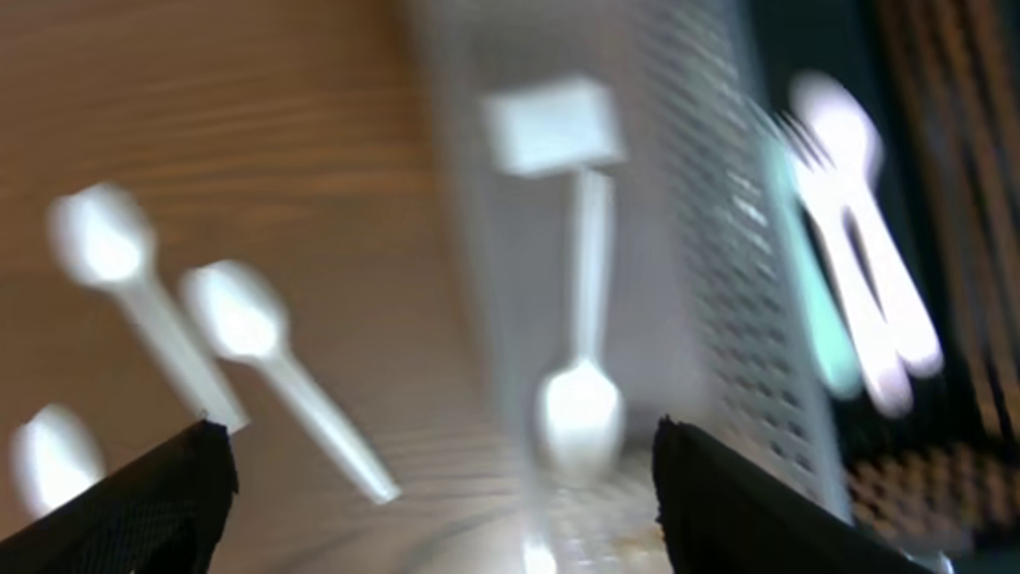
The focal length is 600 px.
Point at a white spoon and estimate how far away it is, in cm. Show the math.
Position in the image: (234, 306)
Endpoints: (204, 267), (381, 503)
Span in pixels = sqrt((381 - 204)**2 + (503 - 267)**2) = 295 px
Real span ~ 16.7 cm
Depth = focal length * real span / span in pixels = 600 * 16.7 / 295 = 34.0 cm
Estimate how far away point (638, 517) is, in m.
0.305
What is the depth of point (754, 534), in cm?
6.8
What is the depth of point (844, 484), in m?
0.308
